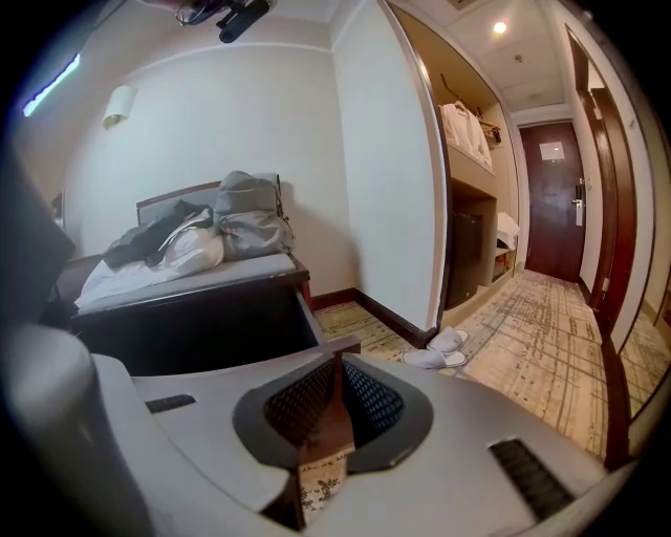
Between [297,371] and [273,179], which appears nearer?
[297,371]

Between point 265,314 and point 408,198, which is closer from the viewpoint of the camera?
point 265,314

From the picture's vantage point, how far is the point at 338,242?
42.52 inches

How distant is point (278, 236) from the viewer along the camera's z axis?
609 mm

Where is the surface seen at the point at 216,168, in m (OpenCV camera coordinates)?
(-0.679, -0.587, 0.673)

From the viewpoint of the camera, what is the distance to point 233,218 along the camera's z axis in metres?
0.532

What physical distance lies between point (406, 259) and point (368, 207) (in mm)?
385

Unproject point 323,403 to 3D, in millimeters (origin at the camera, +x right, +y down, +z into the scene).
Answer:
(-8, 84, 84)

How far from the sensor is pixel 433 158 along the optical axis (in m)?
0.444

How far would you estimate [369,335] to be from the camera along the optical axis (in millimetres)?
798

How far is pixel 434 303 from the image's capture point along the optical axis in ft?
1.962

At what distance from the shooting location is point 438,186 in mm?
472

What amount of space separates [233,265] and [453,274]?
3.026 feet

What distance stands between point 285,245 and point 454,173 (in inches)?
30.70

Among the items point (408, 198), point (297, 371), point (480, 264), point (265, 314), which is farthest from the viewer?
point (480, 264)

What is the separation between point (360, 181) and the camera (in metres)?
0.868

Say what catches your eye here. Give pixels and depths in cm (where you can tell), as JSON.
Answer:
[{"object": "wardrobe", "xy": [472, 211], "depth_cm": 75.9}, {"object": "door", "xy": [550, 199]}]

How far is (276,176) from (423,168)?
58.6 centimetres
